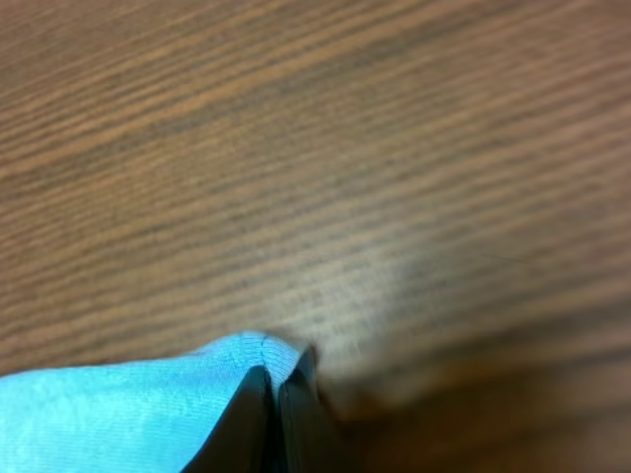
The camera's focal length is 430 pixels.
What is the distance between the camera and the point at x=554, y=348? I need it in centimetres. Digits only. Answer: 9.6
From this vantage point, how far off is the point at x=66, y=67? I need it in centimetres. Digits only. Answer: 14.3
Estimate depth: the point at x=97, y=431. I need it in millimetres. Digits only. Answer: 103
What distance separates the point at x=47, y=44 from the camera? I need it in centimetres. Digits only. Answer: 14.8
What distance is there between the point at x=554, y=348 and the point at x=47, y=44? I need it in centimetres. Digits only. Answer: 18.5
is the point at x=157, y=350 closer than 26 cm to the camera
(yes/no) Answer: Yes
